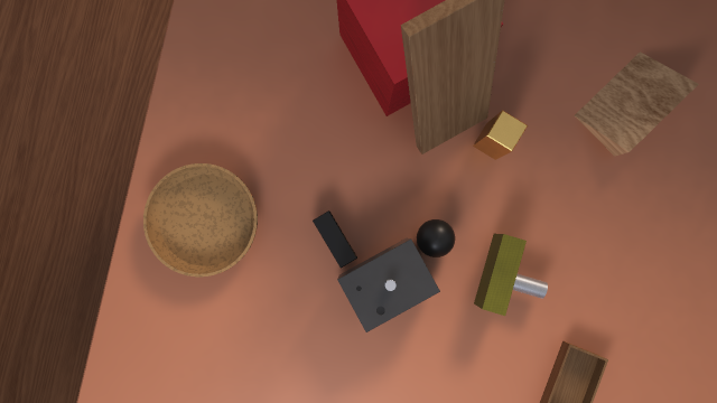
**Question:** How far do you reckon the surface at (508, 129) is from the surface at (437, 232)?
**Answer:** ~12.2 cm

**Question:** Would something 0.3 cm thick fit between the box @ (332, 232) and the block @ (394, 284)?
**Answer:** yes

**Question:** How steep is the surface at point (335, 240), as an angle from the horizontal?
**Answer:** ~0°

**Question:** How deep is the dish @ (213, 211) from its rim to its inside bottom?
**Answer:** ~2.0 cm

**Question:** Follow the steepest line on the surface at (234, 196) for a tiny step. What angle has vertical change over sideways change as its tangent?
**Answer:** ~1°

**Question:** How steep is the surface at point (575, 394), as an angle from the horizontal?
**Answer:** ~0°

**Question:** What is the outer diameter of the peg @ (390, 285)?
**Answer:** ~1.0 cm

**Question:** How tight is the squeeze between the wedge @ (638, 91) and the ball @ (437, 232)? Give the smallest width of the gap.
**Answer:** ~18.4 cm

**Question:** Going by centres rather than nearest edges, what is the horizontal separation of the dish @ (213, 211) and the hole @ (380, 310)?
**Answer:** ~20.5 cm

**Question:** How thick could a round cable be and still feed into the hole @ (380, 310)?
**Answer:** ~0.8 cm

